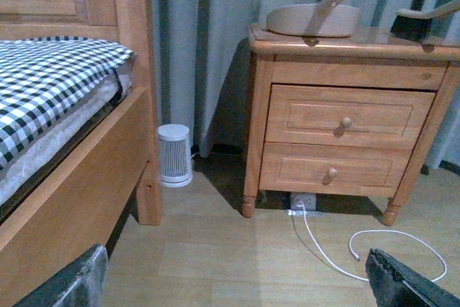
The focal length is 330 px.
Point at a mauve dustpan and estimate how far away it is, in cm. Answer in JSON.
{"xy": [314, 19], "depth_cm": 71.0}
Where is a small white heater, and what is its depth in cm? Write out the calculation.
Location: (176, 155)
Edge pixels: (173, 123), (177, 186)
Size in pixels = √((177 - 173)² + (186 - 123)²) = 63 px
Actual size ≈ 19.5 cm
Distance = focal length × actual size / size in pixels = 330 × 19.5 / 63 = 102.1 cm
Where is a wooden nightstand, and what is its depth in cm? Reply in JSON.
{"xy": [346, 128], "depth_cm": 79.7}
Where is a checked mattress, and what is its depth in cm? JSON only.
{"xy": [12, 96], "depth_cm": 36.4}
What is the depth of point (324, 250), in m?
0.86
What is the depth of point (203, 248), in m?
0.88
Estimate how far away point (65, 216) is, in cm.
38.4
